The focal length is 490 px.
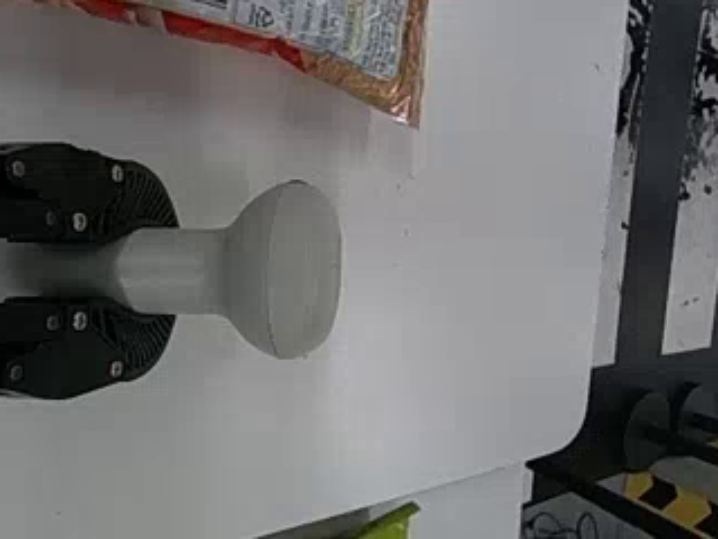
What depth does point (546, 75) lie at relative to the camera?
0.369 meters

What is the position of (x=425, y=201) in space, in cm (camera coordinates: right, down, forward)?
(4.3, -4.5, 32.0)

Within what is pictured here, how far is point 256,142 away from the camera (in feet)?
0.838

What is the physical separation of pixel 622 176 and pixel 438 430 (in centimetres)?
169.5

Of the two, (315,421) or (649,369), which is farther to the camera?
(649,369)

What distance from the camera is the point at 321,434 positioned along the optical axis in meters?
0.297

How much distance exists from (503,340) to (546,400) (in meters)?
0.080

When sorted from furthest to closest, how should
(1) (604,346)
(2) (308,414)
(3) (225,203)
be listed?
(1) (604,346)
(2) (308,414)
(3) (225,203)

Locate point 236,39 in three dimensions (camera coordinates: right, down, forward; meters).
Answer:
(-0.053, -0.100, 0.207)

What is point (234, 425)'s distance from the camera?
10.45 inches

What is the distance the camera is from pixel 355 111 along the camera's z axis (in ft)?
0.937

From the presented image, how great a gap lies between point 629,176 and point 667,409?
0.956 meters

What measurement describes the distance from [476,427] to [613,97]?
11.49 inches

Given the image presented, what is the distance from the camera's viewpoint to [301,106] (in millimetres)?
267

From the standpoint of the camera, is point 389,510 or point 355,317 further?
point 389,510

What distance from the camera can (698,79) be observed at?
194.1 cm

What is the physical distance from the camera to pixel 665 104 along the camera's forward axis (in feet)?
6.042

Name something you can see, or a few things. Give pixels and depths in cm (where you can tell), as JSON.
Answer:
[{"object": "scanner", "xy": [286, 270]}, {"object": "bag", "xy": [328, 39], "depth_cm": 22.1}]
